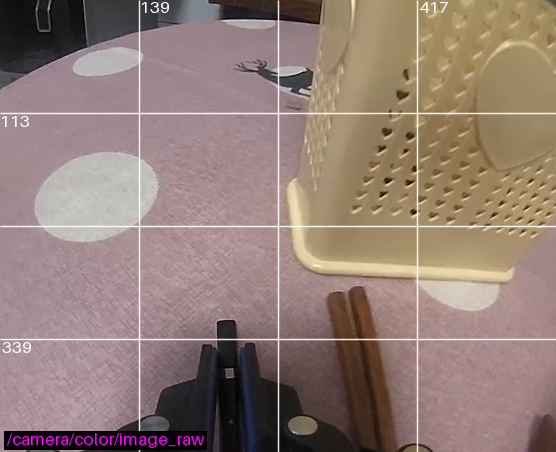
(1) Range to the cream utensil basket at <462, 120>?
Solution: The image puts the cream utensil basket at <462, 120> at a depth of 10.8cm.
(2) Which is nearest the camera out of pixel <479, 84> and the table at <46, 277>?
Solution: When pixel <479, 84> and the table at <46, 277> are compared by distance to the camera, the closer is pixel <479, 84>.
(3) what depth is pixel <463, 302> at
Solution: Pixel <463, 302> appears at a camera distance of 16.7cm.
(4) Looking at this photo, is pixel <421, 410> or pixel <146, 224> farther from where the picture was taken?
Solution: Of pixel <421, 410> and pixel <146, 224>, the more remote from the camera is pixel <146, 224>.
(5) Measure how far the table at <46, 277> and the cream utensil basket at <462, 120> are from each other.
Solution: The actual distance between the table at <46, 277> and the cream utensil basket at <462, 120> is close to 17.5cm.
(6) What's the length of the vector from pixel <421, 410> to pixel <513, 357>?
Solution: Going straight from pixel <421, 410> to pixel <513, 357> covers 6.5cm.
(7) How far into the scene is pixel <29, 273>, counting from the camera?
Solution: Relative to the camera, pixel <29, 273> sits at a depth of 13.9cm.
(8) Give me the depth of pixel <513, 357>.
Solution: The distance between the lens and pixel <513, 357> is 14.9cm.
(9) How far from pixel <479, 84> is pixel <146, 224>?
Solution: Between pixel <146, 224> and pixel <479, 84>, the distance is 15.2cm.
